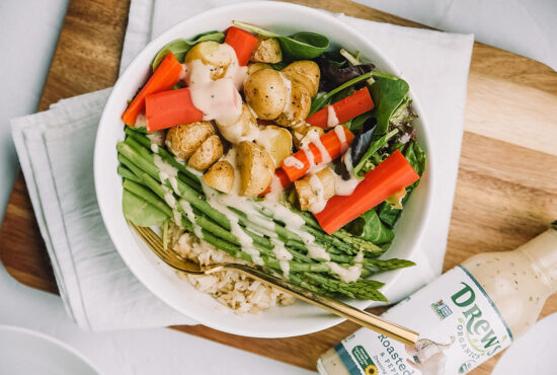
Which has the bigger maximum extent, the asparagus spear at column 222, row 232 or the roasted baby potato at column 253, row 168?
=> asparagus spear
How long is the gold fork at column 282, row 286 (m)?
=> 0.197
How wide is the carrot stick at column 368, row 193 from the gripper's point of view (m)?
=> 0.017
